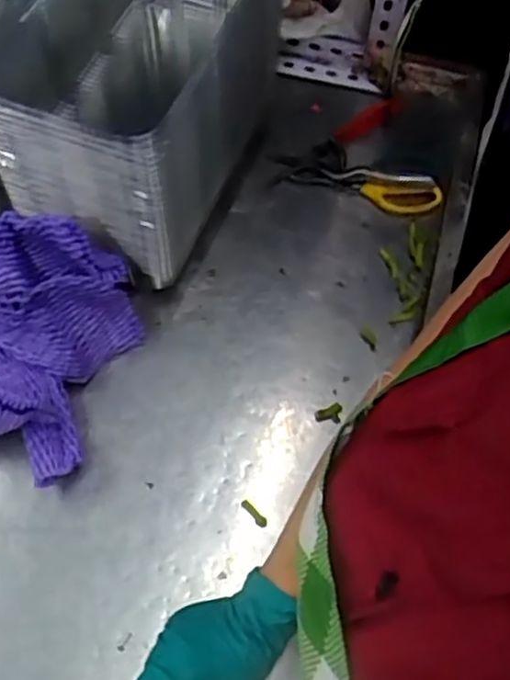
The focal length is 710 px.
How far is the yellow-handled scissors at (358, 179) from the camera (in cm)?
72.4
